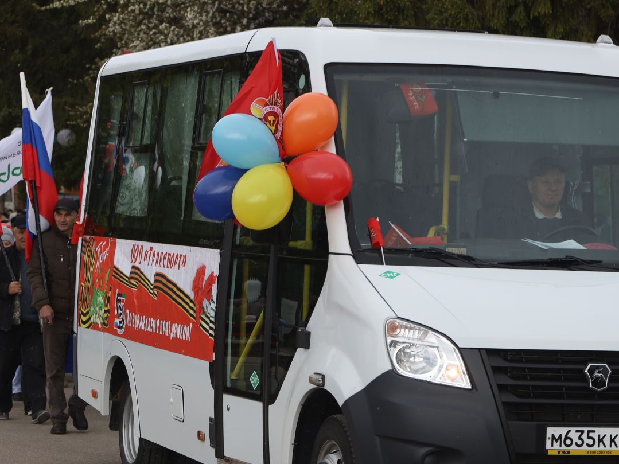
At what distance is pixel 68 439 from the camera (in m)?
13.7

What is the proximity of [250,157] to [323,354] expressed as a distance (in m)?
1.10

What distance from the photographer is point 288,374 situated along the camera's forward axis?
27.0 feet

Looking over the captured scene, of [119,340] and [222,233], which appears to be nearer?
[222,233]

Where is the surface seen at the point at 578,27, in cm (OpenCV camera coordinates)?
(374, -284, 2192)

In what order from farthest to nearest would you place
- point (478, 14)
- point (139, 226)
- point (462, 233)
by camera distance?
point (478, 14)
point (139, 226)
point (462, 233)

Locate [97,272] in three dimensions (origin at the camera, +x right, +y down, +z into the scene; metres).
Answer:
(-1.59, 0.30, 11.83)

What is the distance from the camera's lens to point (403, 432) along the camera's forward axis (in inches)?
284

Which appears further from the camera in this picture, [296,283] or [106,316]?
[106,316]

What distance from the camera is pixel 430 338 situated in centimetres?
725

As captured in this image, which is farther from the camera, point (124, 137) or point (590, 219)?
point (124, 137)

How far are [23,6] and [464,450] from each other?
3589 centimetres

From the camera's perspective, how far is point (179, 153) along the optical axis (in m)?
10.3

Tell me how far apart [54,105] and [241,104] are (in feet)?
97.8

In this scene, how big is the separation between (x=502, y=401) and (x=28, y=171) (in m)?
7.82

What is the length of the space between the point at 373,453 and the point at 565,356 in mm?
997

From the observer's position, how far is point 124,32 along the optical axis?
33537 mm

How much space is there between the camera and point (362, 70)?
8.33 meters

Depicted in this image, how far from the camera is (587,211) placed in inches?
322

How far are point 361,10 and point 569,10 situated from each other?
307 cm

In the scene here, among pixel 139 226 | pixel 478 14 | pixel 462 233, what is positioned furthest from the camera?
pixel 478 14

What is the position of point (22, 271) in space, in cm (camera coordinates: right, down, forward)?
(-285, 39, 1569)

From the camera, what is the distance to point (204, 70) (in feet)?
32.8
